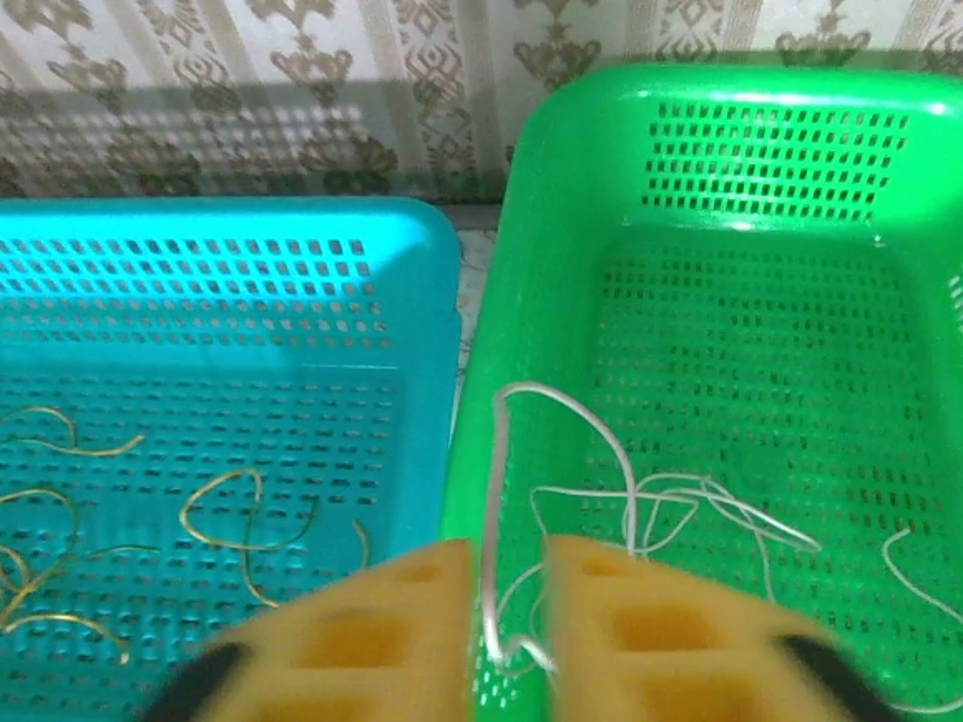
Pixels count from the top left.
* **TCP correction for the green basket at pixel [714, 100]:** 11.4 centimeters right, then 3.4 centimeters up.
* **TCP to the green basket at pixel [714, 100] along tool axis:** 29.1 centimeters.
